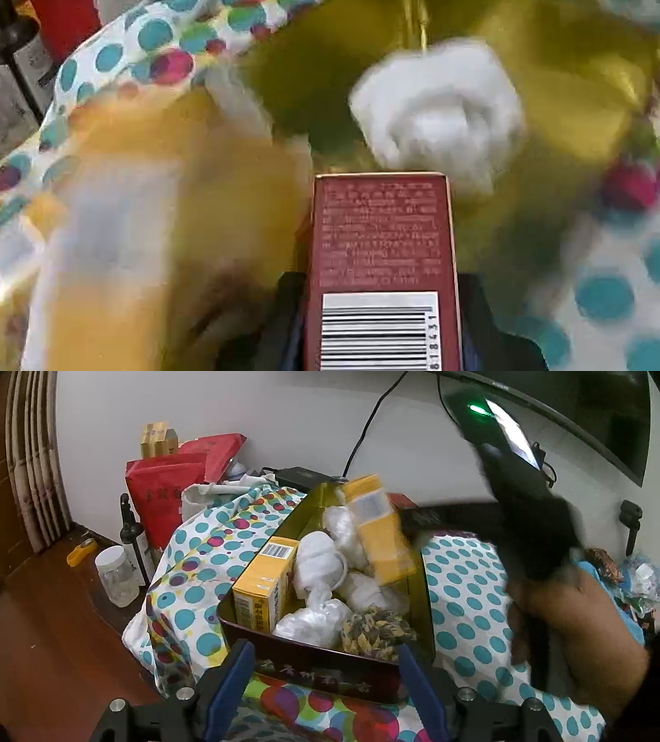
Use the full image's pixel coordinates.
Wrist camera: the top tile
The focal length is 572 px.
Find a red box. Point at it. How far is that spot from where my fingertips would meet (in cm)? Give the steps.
Where the fingertips would meet: pixel (385, 302), depth ≈ 12.9 cm
Red box: pixel (383, 332), depth ≈ 9.5 cm
Ahead = object depth − fingertip depth = 9.5 − 12.9 = -3.4 cm
Right of the fingertips ≈ -0.1 cm
Down from the fingertips ≈ -0.4 cm
Total distance = √(ahead² + right² + down²) = √((-3.4)² + (-0.1)² + (-0.4)²) = 3.4 cm
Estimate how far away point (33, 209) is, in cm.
17.5
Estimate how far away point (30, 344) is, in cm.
14.3
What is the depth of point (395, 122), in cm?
21.5
